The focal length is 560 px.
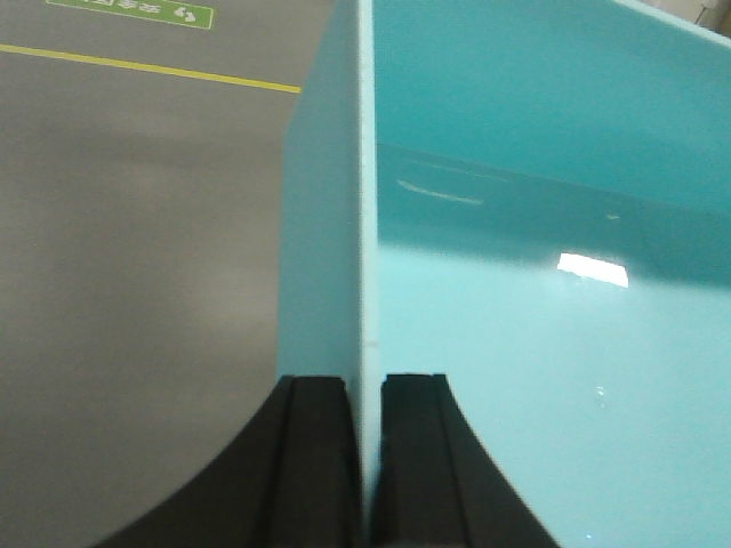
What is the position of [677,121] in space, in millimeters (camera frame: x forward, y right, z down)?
(335, 189, -75)

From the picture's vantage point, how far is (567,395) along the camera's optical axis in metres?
0.246

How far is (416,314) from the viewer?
22.7cm

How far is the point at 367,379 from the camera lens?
0.346 ft

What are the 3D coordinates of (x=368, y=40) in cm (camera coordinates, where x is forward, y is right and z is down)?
(14.8, 0.4, -5.5)

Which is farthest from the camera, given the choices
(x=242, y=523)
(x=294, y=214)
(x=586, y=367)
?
(x=586, y=367)

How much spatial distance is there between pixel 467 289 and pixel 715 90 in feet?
0.536

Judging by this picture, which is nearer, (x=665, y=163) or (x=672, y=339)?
(x=672, y=339)

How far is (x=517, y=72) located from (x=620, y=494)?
0.583ft

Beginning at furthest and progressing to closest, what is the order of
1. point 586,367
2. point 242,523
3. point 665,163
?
1. point 665,163
2. point 586,367
3. point 242,523

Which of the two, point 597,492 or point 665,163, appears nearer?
point 597,492

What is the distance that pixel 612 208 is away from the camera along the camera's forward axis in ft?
1.632

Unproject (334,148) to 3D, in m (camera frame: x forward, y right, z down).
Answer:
(0.156, -0.006, -0.028)

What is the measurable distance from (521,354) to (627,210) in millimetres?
343

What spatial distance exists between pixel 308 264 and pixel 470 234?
0.128m

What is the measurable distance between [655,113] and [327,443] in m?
0.292

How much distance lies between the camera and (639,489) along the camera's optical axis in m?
0.243

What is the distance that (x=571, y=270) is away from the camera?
0.329m

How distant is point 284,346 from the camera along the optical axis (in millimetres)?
200

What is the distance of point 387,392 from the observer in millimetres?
104

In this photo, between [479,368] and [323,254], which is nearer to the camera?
[323,254]

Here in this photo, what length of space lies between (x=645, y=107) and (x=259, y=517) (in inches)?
11.56

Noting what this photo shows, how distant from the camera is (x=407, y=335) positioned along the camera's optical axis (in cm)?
21.9
